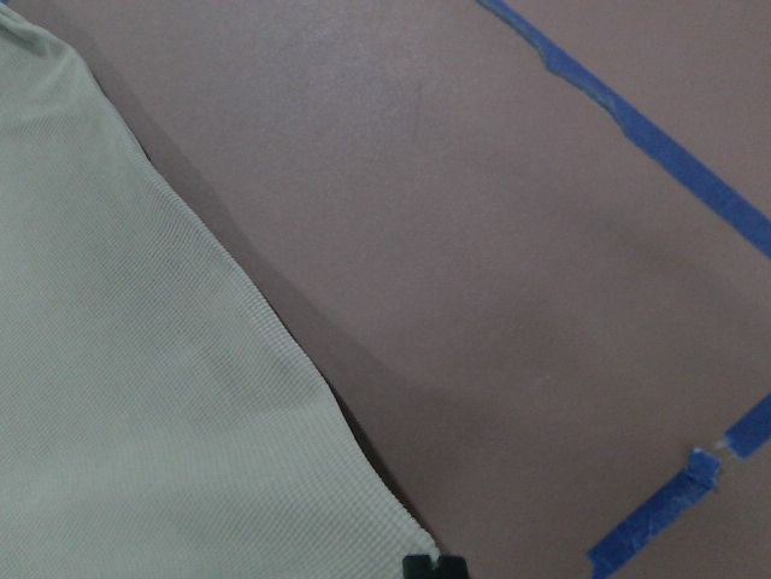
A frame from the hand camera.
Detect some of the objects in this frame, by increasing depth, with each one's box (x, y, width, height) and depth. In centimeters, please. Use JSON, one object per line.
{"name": "blue tape strip", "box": [588, 449, 132, 130], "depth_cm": 18.5}
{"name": "blue tape strip", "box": [477, 0, 294, 258], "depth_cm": 20.2}

